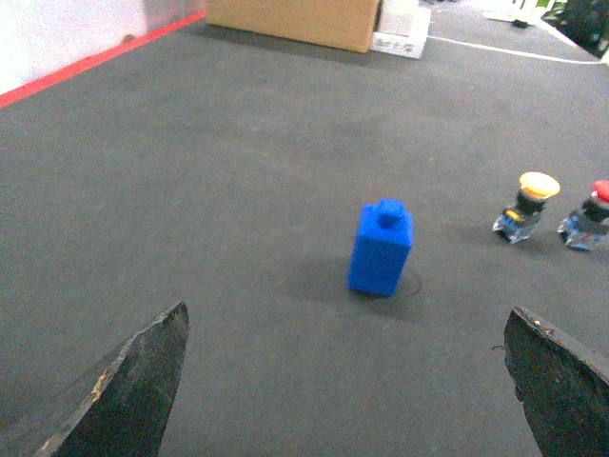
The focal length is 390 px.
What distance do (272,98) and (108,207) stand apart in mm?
403

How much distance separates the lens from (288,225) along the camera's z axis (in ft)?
1.451

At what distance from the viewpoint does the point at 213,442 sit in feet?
0.854

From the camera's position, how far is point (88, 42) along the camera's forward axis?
2.622 feet

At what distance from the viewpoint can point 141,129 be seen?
1.907 ft

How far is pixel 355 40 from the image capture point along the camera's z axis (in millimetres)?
1011

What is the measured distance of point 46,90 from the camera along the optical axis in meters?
0.648

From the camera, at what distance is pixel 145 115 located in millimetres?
616

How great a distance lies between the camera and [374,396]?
0.970ft

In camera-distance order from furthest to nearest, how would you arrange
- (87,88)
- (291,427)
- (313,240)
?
(87,88) > (313,240) > (291,427)

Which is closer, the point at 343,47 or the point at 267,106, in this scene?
the point at 267,106

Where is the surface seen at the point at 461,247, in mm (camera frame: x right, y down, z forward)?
(169, 10, 441)

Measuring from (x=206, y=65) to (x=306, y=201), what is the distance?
0.526 metres

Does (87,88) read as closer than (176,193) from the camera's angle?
No

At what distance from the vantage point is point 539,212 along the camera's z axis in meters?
0.435

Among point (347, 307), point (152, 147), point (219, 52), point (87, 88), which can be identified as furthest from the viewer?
point (219, 52)

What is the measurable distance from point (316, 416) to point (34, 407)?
197mm

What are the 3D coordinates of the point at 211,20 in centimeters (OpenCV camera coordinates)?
(-28.2, -60.2, 105.5)

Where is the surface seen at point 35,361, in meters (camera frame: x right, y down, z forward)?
(-0.212, 0.094, 0.291)

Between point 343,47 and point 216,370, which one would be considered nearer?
point 216,370

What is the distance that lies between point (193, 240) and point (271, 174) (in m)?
0.161

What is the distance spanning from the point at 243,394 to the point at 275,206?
0.785 feet

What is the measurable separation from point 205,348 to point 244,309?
49 millimetres
